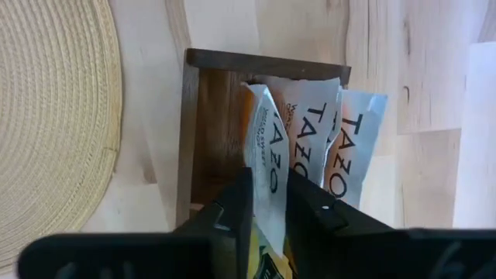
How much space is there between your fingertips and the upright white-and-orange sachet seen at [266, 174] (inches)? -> 0.2
